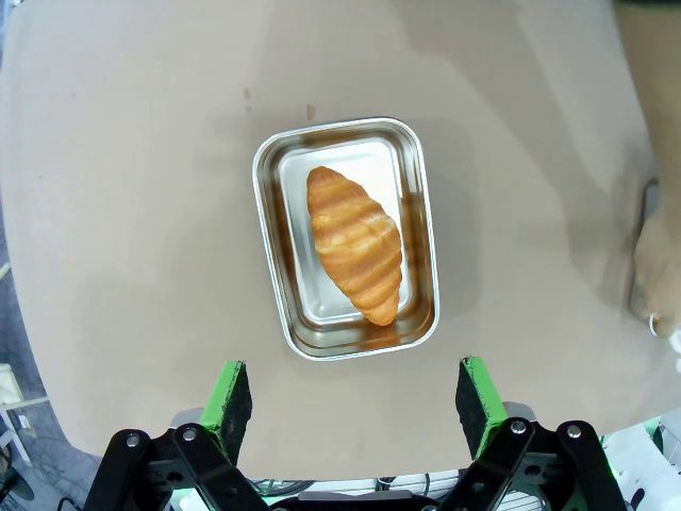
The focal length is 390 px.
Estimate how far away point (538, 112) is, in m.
0.312
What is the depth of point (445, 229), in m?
0.340
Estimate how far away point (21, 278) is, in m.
0.348
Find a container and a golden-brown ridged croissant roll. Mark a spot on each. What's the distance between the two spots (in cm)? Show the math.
Container: pixel (377, 153), depth ≈ 32.0 cm
Golden-brown ridged croissant roll: pixel (358, 244), depth ≈ 29.7 cm
Difference in the image plane ≈ 8.1 cm
Depth difference = 32.0 - 29.7 = 2.3 cm
Straight-line distance = √(difference in the image plane² + depth difference²) = √(8.1² + 2.3²) = 8.4 cm
